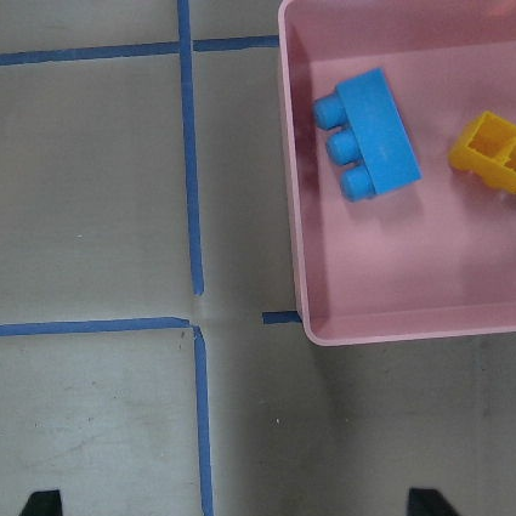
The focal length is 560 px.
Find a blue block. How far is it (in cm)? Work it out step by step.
Pixel: (368, 131)
Edges: (344, 82), (386, 192)
Size in pixels = √((386 - 344)² + (192 - 82)²) = 118 px
True size ≈ 9.4 cm
Depth = focal length × true size / size in pixels = 560 × 9.4 / 118 = 44.6 cm
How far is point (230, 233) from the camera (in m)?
0.494
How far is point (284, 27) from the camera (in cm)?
38.4
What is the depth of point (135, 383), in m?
0.502
